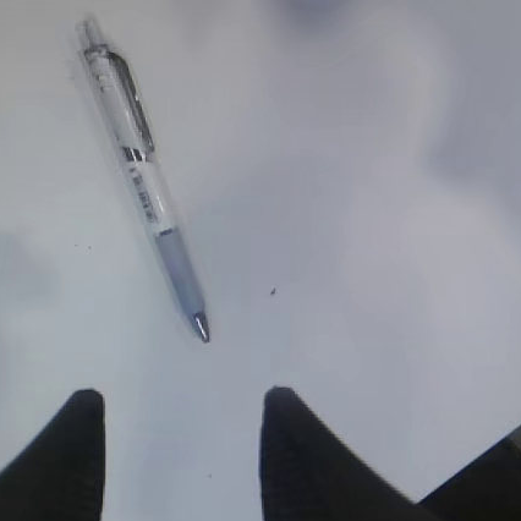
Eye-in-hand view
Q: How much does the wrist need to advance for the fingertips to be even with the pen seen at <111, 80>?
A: 167 millimeters
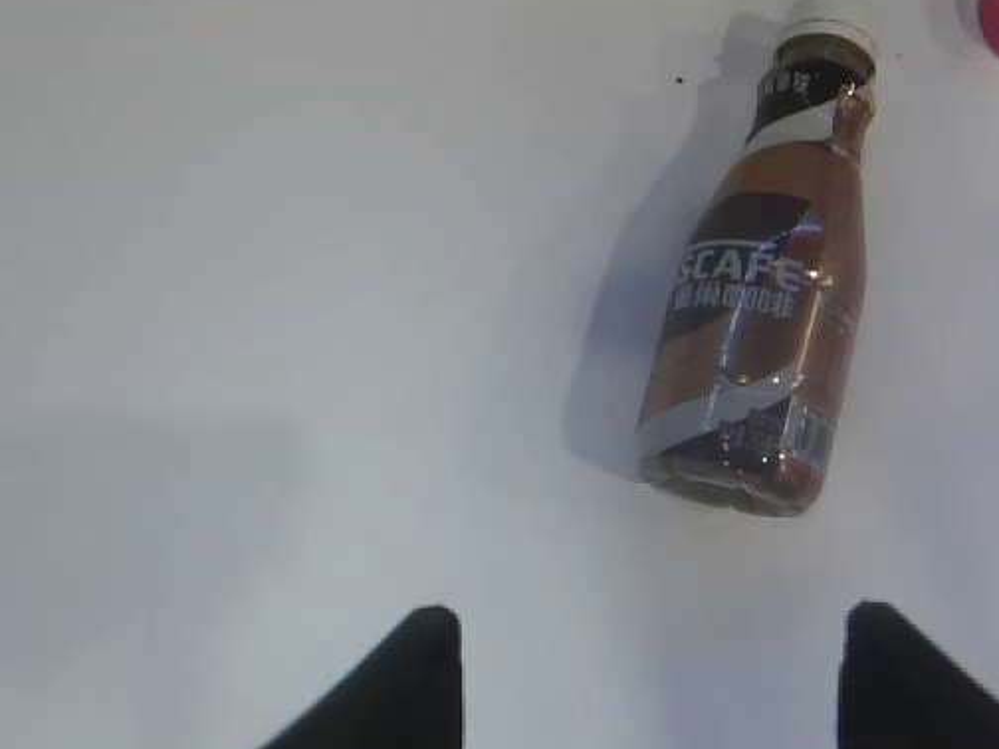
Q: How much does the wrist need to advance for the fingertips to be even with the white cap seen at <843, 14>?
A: 232 millimeters
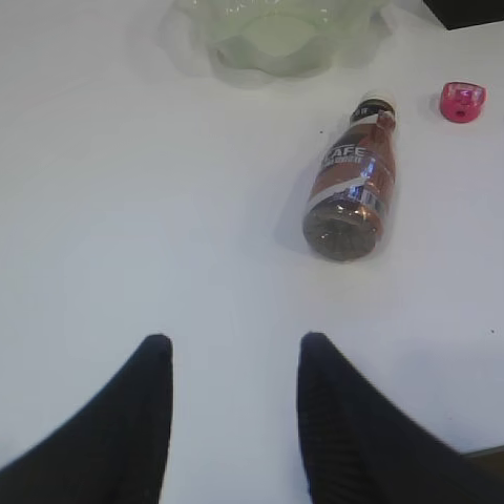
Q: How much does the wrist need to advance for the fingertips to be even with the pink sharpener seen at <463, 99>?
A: 386 millimeters
